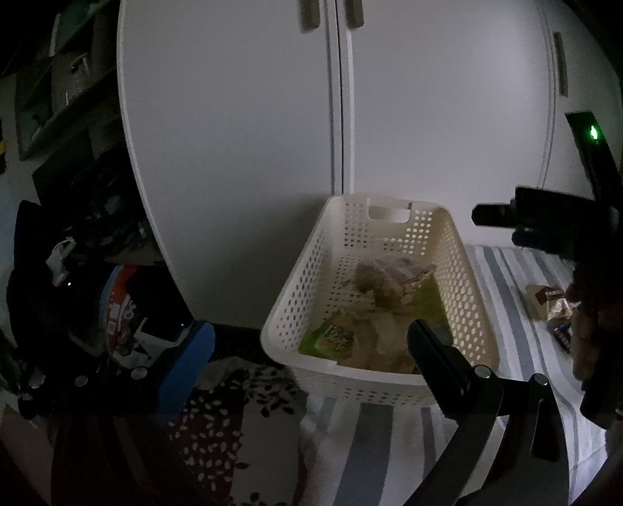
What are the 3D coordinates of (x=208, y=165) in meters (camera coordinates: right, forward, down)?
(-0.189, 0.391, -0.167)

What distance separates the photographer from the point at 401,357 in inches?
7.51

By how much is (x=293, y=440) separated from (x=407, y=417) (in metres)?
0.463

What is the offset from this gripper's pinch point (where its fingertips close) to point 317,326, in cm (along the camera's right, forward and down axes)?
(0.8, 17.7, 5.8)

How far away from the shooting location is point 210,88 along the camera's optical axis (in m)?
0.302

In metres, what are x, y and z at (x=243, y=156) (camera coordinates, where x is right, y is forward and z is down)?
(-0.117, 0.377, -0.171)

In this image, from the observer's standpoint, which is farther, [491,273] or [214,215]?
[214,215]

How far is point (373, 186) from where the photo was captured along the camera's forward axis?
1.277ft

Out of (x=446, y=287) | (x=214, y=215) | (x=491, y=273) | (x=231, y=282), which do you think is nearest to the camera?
(x=446, y=287)

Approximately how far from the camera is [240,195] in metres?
0.425

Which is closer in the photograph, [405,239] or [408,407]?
[408,407]

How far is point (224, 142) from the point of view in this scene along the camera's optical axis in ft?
1.191

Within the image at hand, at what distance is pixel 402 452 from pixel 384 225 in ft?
1.068

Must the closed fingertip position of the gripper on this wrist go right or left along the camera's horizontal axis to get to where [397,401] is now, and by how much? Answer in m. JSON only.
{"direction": "right", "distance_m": 0.083}

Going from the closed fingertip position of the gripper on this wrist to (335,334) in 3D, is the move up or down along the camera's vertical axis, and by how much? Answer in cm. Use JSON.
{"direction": "down", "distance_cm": 5.4}

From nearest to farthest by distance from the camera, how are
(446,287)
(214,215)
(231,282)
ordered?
1. (446,287)
2. (214,215)
3. (231,282)

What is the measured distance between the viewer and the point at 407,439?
0.169 metres

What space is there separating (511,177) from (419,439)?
458mm

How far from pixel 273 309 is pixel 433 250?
281mm

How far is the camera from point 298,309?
0.809ft

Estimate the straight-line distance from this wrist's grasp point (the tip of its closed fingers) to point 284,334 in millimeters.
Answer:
93

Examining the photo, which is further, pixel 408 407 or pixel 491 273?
pixel 491 273

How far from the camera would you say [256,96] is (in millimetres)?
311

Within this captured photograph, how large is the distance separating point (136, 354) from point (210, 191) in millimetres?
768

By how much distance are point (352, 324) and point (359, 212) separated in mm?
188

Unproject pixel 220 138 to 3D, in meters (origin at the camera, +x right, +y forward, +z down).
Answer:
(-0.155, 0.358, -0.203)

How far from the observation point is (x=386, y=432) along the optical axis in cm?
17.8
